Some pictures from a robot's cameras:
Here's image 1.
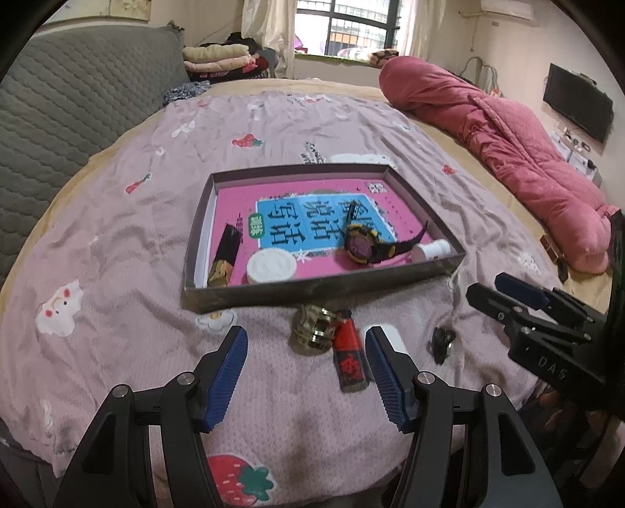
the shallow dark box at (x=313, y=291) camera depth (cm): 22.2
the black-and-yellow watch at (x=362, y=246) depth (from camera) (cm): 24.6
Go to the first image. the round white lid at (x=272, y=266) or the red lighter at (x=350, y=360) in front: red lighter
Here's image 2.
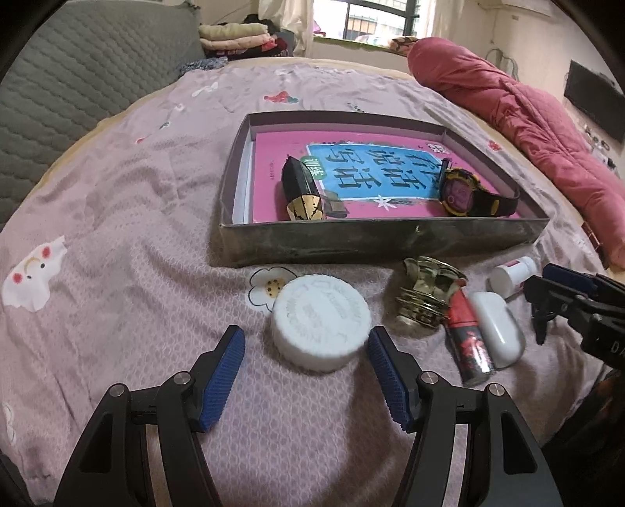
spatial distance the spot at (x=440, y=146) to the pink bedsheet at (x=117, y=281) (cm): 42.0
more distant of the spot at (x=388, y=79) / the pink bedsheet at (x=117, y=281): spot at (x=388, y=79)
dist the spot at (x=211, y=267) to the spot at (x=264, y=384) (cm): 7.2
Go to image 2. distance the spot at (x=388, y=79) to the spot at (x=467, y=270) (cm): 97.6
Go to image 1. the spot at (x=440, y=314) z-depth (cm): 23.5
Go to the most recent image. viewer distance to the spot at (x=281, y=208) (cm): 17.4
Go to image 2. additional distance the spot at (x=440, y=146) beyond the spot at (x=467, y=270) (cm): 13.7
